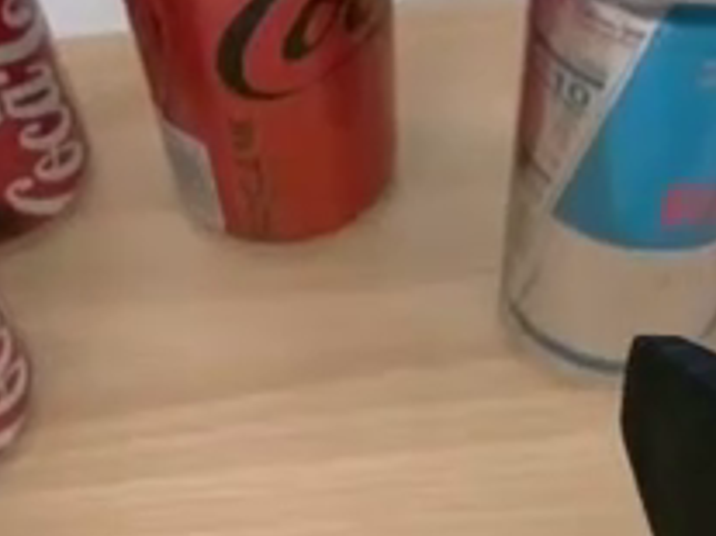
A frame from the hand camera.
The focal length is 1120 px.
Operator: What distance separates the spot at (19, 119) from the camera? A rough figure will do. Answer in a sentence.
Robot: Measured from the camera, the spot at (19, 119) is 0.29 metres away.
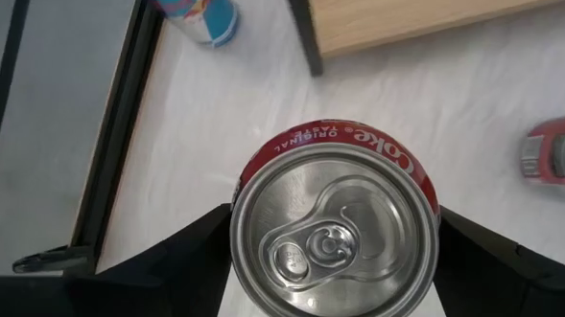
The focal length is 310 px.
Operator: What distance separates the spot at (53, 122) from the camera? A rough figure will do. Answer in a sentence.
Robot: Measured from the camera, the spot at (53, 122) is 1.27 metres away.
